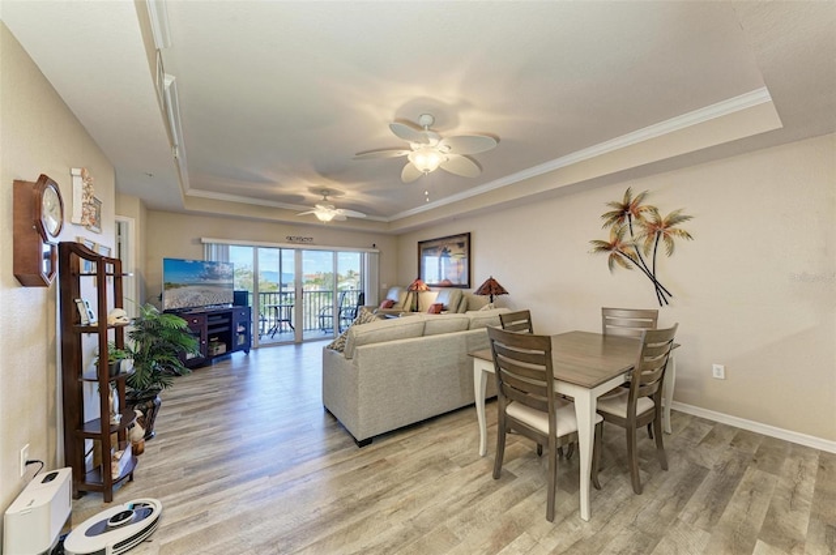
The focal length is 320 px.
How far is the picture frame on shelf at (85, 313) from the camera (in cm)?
187.4
